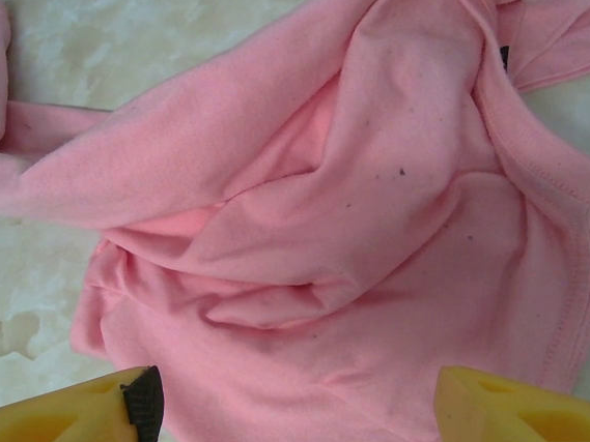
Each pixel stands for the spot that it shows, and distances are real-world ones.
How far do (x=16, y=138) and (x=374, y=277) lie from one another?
28.0cm

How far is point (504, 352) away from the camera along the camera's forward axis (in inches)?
6.23

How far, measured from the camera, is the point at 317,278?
0.176 metres

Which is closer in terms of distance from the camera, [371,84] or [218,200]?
[371,84]

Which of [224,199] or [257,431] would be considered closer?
[257,431]

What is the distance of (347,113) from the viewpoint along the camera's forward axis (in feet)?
0.579

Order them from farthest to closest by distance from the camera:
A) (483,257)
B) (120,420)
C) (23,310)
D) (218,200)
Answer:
1. (23,310)
2. (218,200)
3. (483,257)
4. (120,420)

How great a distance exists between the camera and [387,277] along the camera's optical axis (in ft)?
0.588

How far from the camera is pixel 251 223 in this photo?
0.620 ft

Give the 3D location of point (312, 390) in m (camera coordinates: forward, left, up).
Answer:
(0.174, -0.008, -0.073)

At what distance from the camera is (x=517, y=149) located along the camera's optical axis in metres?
0.177

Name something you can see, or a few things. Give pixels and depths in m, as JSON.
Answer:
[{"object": "pink shirt", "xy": [337, 218], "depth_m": 0.179}]

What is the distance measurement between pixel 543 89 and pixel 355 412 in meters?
0.170

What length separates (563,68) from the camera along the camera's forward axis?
191 mm

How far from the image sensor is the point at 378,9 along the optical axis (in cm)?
17.5

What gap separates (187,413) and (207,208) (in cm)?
9.8

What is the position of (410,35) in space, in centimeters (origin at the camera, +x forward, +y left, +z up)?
(17.8, -5.0, 8.0)

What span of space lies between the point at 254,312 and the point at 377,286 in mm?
56
